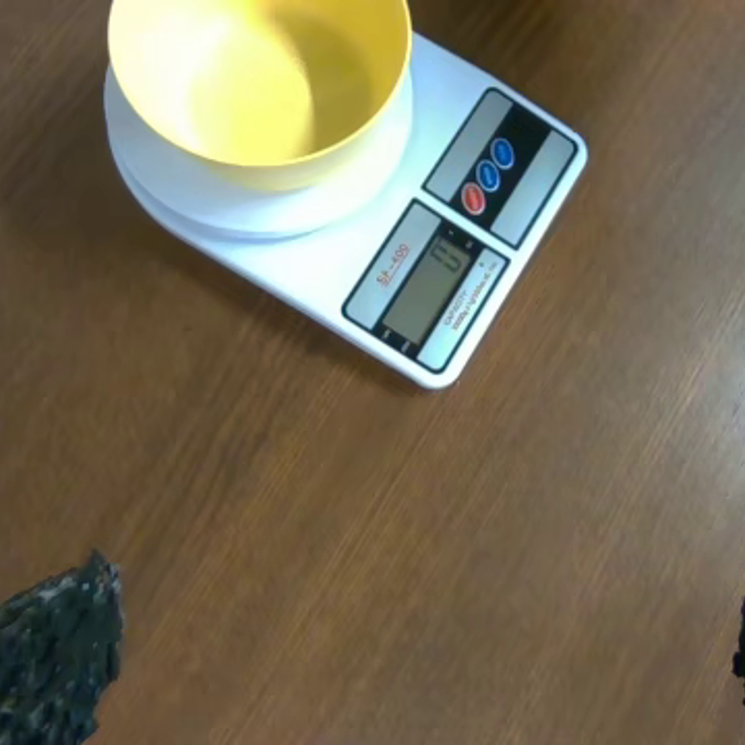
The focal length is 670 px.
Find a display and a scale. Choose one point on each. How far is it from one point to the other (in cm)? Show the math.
Display: at (443, 265), depth: about 32.1 cm
Scale: at (392, 249), depth: about 31.8 cm
Offset in the image plane: about 2.6 cm
Depth offset = 32.1 - 31.8 = 0.3 cm
Straight-line distance = sqrt(offset in the image plane^2 + depth offset^2) = sqrt(2.6^2 + 0.3^2) = 2.6 cm
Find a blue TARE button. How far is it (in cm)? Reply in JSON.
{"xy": [503, 152], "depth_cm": 33.5}
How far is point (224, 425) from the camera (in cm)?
31.8
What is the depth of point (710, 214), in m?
0.36
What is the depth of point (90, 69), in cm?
35.2
